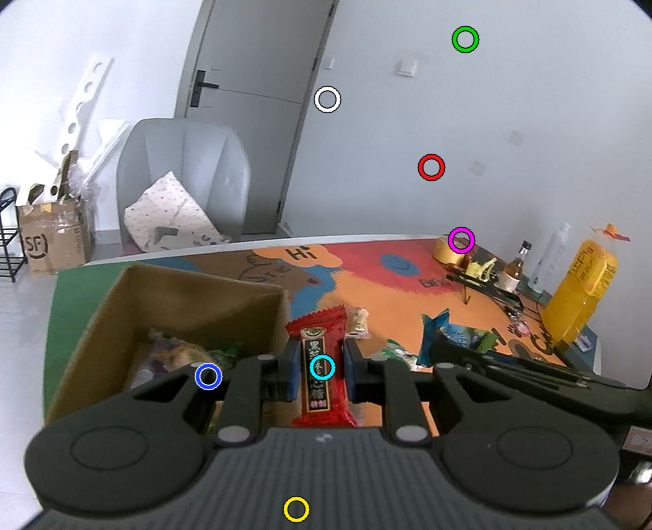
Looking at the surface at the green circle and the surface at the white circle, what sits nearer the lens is the surface at the green circle.
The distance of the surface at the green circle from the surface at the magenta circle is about 902 millimetres.
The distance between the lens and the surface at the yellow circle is 39 millimetres.
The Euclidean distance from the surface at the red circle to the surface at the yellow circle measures 1338 millimetres.
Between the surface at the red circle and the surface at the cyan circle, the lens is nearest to the surface at the cyan circle.
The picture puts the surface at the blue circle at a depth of 88 millimetres.
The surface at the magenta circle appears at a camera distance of 988 millimetres.
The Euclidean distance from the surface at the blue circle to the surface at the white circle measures 1982 millimetres.
